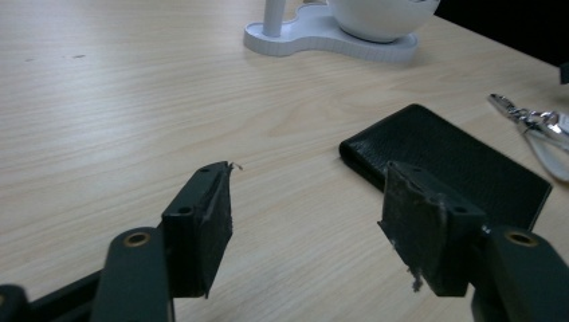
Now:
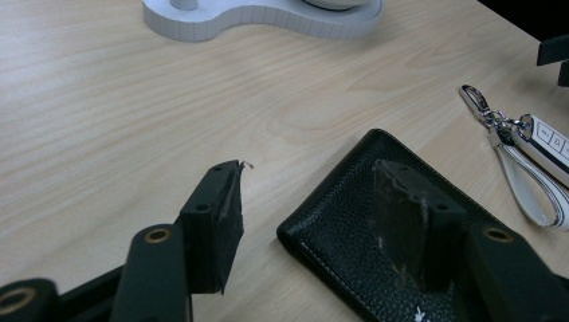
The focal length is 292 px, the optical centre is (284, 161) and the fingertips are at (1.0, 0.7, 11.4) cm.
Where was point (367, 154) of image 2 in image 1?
[406, 116]
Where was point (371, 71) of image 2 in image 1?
[409, 81]
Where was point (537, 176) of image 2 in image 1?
[564, 147]
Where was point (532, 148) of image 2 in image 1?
[558, 133]
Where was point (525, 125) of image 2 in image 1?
[551, 115]
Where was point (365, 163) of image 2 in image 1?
[405, 119]
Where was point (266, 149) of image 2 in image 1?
[328, 113]
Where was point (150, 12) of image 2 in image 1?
[249, 35]
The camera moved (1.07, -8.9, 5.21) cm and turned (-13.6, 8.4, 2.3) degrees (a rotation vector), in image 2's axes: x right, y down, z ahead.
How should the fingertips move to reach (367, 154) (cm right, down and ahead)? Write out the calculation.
Match in image 1: (406, 116)
Lens distortion: small
Without the rotation = (406, 116) rotated by (13.6, -8.4, -2.3) degrees = (361, 41)
Parallax in y = 41 - 154 = -113 px
Pixels from centre = 41 - 161 = -120 px
Depth = (focal length × move down - pixels from centre × move ahead) / parallax = (292 × (-8.9) - (-120) × 5.21) / (-113) = (-2598.8 - (-625.2)) / (-113) = -1973.6 / (-113) = 17.5 cm
Right of the camera = (x - centre x) × depth / focal length = (367 - 284) × 17.5 / 292 = 5.0 cm
Down from the camera = (y - centre y) × depth / focal length = (154 - 161) × 17.5 / 292 = -0.4 cm
Offset = (right, down, depth) - fingertips = (5.0, -0.4, 17.5) - (1.0, 0.7, 11.4) = (4.0, -1.1, 6.1) cm
Between the fingers? no
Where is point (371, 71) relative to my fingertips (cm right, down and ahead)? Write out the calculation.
Match in image 1: (409, 81)
Lens distortion: small
Without the rotation = (409, 81) rotated by (13.6, -8.4, -2.3) degrees = (366, 2)
Parallax in y = 2 - 71 = -69 px
Pixels from centre = 2 - 161 = -159 px
Depth = (focal length × move down - pixels from centre × move ahead) / parallax = (292 × (-8.9) - (-159) × 5.21) / (-69) = (-2598.8 - (-828.39)) / (-69) = -1770.41 / (-69) = 25.7 cm
Right of the camera = (x - centre x) × depth / focal length = (371 - 284) × 25.7 / 292 = 7.7 cm
Down from the camera = (y - centre y) × depth / focal length = (71 - 161) × 25.7 / 292 = -7.9 cm
Offset = (right, down, depth) - fingertips = (7.7, -7.9, 25.7) - (1.0, 0.7, 11.4) = (6.7, -8.6, 14.3) cm
Between the fingers? no
